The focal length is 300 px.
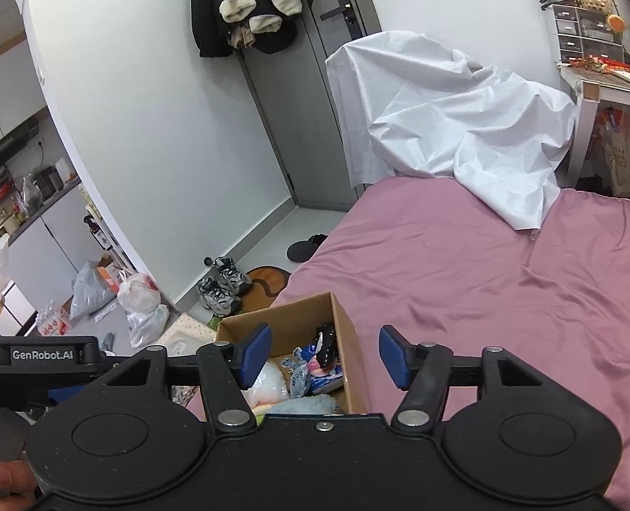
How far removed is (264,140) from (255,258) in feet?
2.063

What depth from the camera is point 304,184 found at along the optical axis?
165.7cm

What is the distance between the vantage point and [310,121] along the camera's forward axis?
1.347 m

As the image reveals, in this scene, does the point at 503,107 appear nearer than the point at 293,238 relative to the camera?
Yes

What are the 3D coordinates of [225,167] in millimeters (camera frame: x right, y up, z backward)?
(-434, 425, -1396)

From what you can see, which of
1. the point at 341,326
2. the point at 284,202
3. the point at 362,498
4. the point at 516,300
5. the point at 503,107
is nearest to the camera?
the point at 362,498

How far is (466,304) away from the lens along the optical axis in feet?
1.204

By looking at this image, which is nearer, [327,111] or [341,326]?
[341,326]

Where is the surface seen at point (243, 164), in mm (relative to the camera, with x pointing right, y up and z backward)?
(-363, 458, -1471)

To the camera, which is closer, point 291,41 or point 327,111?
point 291,41

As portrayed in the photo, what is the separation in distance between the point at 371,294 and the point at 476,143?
461 millimetres

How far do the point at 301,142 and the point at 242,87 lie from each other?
1.413 ft

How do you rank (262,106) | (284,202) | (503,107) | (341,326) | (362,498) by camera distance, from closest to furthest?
(362,498), (341,326), (503,107), (262,106), (284,202)

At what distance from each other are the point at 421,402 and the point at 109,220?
1355 millimetres

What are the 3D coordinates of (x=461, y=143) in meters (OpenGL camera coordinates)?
(0.336, 0.258, -0.612)

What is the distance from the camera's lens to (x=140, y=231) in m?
1.126

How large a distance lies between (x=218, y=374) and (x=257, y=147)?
5.193 feet

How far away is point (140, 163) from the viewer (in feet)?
3.509

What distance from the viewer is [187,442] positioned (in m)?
0.046

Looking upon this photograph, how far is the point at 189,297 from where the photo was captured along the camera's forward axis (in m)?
1.320

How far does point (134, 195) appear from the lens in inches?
42.50

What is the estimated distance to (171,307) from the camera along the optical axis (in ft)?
4.325

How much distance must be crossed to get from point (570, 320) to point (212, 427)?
0.401 meters
